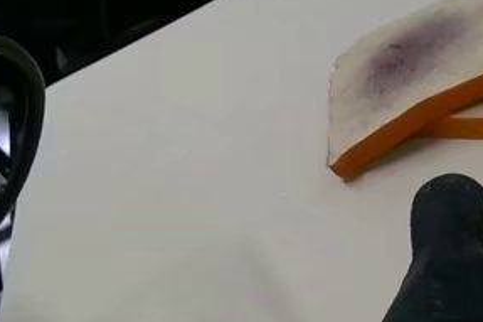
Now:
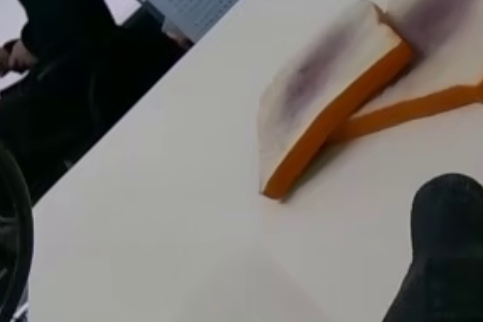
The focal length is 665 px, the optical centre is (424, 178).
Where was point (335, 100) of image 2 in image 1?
[442, 93]
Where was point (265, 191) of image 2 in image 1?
[333, 166]
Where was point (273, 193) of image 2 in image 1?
[342, 170]
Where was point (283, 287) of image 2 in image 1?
[341, 277]
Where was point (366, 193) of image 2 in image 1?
hidden
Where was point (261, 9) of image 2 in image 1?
out of view
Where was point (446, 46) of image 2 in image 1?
out of view
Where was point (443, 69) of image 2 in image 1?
out of view
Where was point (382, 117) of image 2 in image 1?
out of view
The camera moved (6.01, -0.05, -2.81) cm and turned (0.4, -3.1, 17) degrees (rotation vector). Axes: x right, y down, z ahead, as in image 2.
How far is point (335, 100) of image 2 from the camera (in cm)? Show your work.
Match in image 1: (442, 93)
Lens distortion: small
With the camera's turn undone = (442, 93) rotated by (-0.4, 3.1, -17) degrees = (453, 91)
Disparity in x = 453 - 335 = 118 px
Pixels from centre = 453 - 424 = 29 px
Depth = (focal length * move right - pixels from centre * move ahead) / disparity = (665 * 6.01 - 29 * (-2.81)) / 118 = (3996.65 - (-81.49)) / 118 = 4078.14 / 118 = 34.6 cm
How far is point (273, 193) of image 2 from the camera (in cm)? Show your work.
Match in image 1: (342, 170)
Lens distortion: small
With the camera's turn undone = (342, 170) rotated by (-0.4, 3.1, -17) degrees = (380, 194)
Disparity in x = 380 - 273 = 107 px
Pixels from centre = 380 - 424 = -44 px
Depth = (focal length * move right - pixels from centre * move ahead) / disparity = (665 * 6.01 - (-44) * (-2.81)) / 107 = (3996.65 - 123.64) / 107 = 3873.01 / 107 = 36.2 cm
